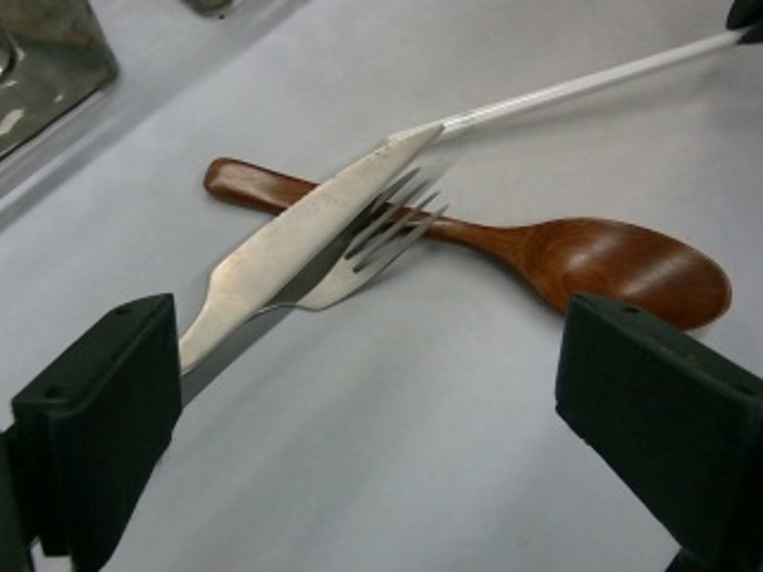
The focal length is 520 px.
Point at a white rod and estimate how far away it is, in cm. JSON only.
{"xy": [509, 108], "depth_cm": 21.2}
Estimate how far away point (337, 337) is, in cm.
18.0
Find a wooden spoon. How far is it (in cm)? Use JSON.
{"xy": [590, 256], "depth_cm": 17.4}
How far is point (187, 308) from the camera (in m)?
0.183
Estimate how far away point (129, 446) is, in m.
0.078
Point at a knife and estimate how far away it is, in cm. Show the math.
Location: (270, 256)
Endpoints: (281, 215), (315, 255)
Apparent size = sqrt((315 - 281)**2 + (255 - 215)**2) = 52 px
Physical size ~ 1.8 cm
Depth = focal length * physical size / apparent size = 520 * 1.8 / 52 = 18.0 cm
